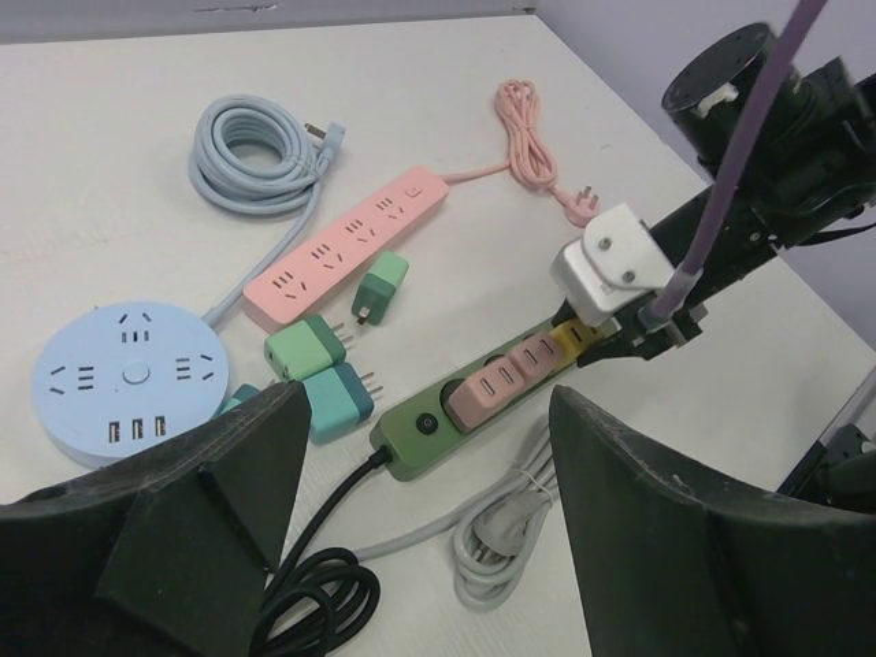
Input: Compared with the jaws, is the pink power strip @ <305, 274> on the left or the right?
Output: Pretty sure it's left.
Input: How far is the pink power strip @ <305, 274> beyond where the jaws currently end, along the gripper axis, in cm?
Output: Estimated 20.9 cm.
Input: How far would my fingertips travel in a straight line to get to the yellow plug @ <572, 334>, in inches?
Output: Close to 10.6 in.
